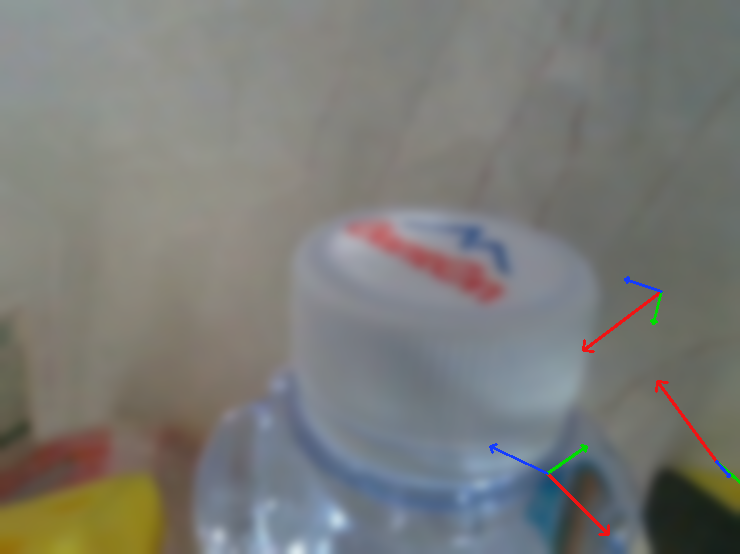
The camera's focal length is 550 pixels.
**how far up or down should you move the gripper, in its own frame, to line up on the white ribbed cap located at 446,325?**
42 millimetres up

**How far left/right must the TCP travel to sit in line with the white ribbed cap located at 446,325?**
4 millimetres right

